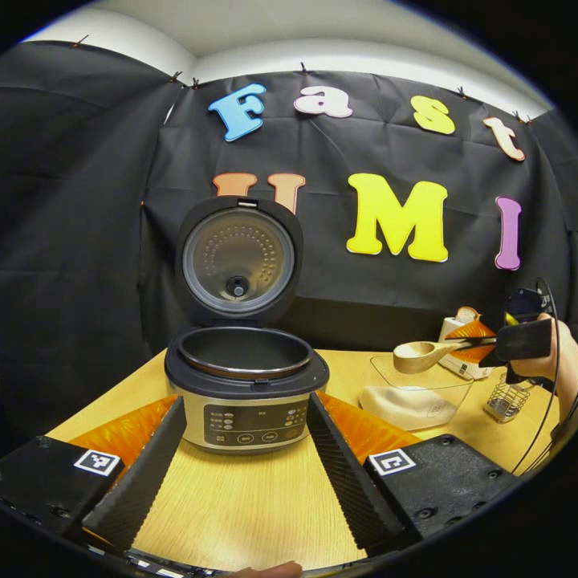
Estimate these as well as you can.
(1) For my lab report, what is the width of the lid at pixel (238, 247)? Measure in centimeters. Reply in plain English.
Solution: The span of the lid at pixel (238, 247) from edge to edge is 20.2 centimetres.
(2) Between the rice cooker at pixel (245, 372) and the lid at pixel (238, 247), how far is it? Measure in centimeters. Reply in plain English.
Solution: In the real scene, the lid at pixel (238, 247) and the rice cooker at pixel (245, 372) are separated by 23.7 centimetres, point to point.
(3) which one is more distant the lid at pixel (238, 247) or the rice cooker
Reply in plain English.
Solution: Between the lid at pixel (238, 247) and the rice cooker, the more distant from the lens is the lid.
